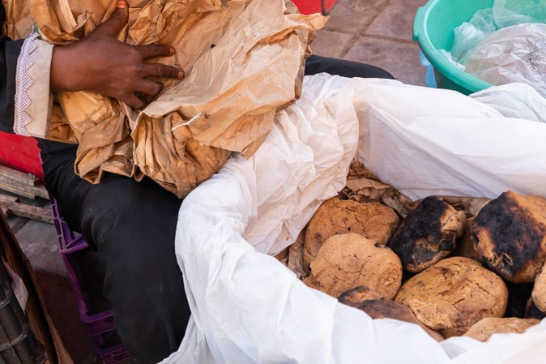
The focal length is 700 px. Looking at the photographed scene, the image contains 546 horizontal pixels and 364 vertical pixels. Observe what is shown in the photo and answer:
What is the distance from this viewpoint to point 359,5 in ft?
12.3

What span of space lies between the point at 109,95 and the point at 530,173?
3.24 feet

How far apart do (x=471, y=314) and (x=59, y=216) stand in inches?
43.8

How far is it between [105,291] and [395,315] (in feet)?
2.22

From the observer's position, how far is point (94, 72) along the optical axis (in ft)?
4.96

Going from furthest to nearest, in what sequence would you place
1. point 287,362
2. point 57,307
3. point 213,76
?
1. point 57,307
2. point 213,76
3. point 287,362

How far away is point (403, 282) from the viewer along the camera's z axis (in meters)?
1.66

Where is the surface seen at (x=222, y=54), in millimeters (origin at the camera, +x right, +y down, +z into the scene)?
(-119, -296, 1589)

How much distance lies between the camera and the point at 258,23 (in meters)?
1.61

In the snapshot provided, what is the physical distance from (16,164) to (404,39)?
6.36ft

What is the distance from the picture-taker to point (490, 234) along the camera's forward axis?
159cm

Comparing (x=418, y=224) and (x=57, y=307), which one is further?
(x=57, y=307)

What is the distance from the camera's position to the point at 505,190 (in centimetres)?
171

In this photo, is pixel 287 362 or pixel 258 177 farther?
pixel 258 177

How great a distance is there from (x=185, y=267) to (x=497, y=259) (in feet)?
2.24

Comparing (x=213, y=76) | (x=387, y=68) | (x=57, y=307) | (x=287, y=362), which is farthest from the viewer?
(x=387, y=68)

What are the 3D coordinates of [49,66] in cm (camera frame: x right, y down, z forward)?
(-50, -26, 152)

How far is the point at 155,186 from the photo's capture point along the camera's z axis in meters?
1.69

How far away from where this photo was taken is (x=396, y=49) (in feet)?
11.0

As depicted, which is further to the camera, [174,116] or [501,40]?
[501,40]

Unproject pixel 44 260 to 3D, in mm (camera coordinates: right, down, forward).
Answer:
(-819, 277, 2481)

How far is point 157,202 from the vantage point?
65.4 inches

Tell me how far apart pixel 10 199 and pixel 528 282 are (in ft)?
6.23
